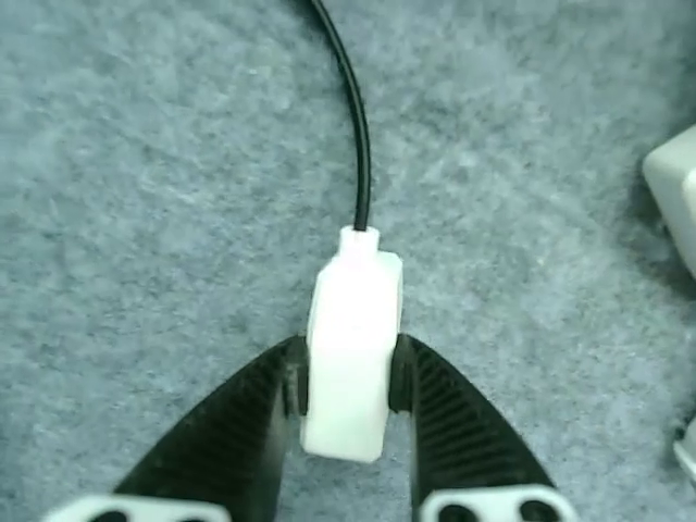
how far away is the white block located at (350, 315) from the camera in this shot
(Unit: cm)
12.0 cm

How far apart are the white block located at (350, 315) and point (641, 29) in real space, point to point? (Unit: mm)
96 mm

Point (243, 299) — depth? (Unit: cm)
14.0 cm

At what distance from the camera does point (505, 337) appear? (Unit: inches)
5.7 in

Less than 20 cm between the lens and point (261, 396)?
yes

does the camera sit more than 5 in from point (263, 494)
no

